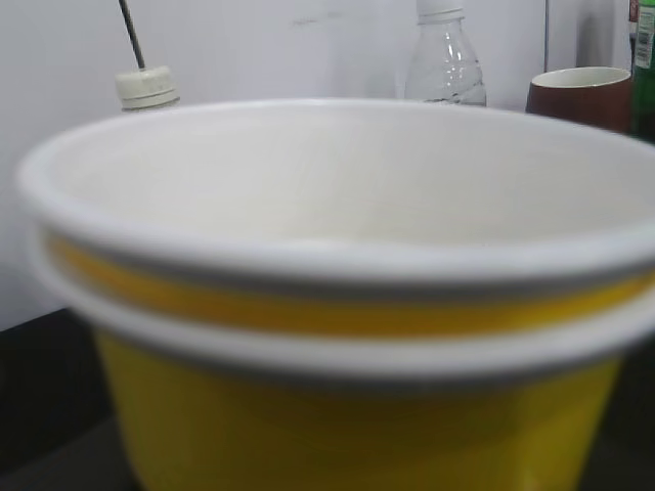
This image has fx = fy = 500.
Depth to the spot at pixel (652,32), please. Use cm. about 36.4 cm
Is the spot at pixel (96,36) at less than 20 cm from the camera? no
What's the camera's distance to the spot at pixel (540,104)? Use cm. about 43.3 cm
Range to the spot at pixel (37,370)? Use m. about 0.312 m
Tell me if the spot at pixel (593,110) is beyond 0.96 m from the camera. no
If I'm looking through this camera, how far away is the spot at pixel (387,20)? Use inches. about 17.5 in
